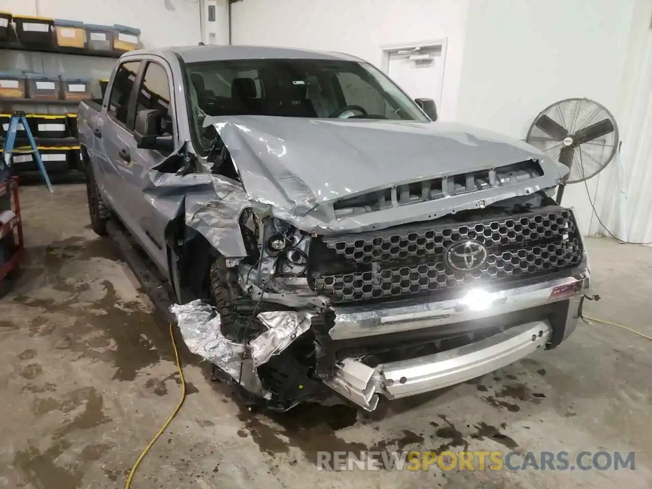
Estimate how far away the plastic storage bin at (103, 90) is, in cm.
738.3
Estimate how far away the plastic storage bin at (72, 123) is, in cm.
739.5
